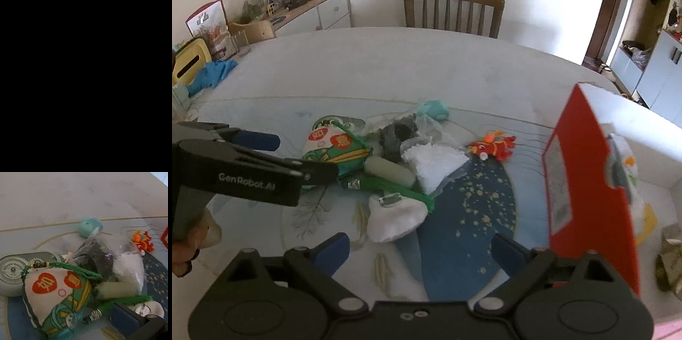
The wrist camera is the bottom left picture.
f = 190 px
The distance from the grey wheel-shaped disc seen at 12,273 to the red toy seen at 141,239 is 20 cm.
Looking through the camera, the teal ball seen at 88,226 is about 27 cm away.
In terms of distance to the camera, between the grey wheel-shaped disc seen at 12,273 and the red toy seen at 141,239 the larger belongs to the red toy.
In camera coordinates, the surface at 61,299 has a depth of 16 cm.
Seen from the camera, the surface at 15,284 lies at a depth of 18 cm.
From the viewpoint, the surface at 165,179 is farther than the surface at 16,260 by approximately 187 cm.
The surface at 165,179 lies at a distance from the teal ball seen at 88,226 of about 224 cm.
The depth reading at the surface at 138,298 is 21 cm.
